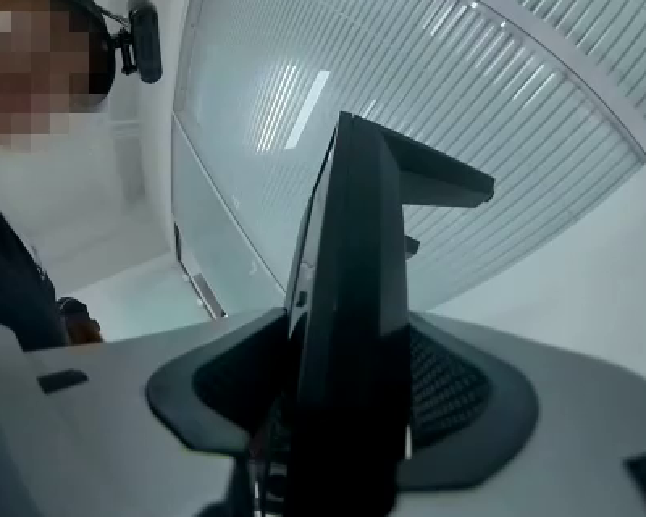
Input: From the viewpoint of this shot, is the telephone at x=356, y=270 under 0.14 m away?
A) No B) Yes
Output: B
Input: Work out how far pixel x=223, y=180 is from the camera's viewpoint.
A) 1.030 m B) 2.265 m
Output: A
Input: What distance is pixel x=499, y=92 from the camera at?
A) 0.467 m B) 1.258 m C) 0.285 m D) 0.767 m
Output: C
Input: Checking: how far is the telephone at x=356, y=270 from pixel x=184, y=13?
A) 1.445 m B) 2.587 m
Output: A
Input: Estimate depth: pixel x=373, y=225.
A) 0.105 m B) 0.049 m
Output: A
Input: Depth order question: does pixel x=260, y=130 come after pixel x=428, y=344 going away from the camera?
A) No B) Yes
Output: B
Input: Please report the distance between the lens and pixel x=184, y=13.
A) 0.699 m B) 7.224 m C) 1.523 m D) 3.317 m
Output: A
